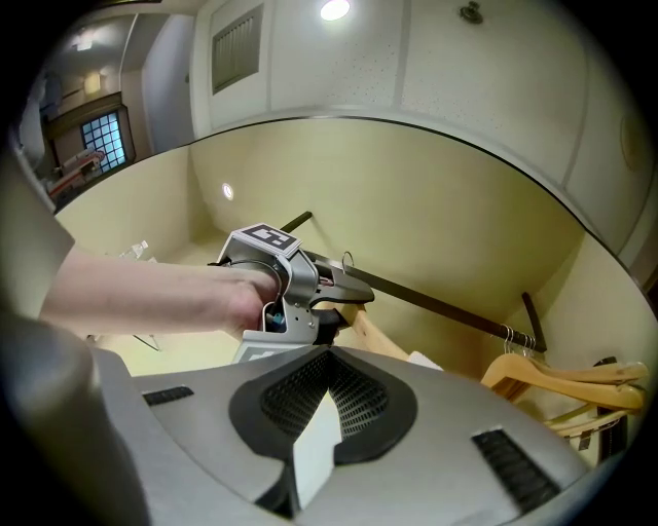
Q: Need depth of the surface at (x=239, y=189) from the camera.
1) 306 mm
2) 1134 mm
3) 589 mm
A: 3) 589 mm
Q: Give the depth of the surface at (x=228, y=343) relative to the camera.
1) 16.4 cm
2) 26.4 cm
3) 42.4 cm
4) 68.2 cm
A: 3) 42.4 cm
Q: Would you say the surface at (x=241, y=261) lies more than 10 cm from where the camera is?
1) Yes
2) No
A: 1) Yes
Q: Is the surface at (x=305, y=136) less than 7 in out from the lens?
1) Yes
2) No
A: 2) No
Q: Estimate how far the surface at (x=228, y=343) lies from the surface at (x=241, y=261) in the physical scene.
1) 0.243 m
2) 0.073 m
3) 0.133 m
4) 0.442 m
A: 4) 0.442 m
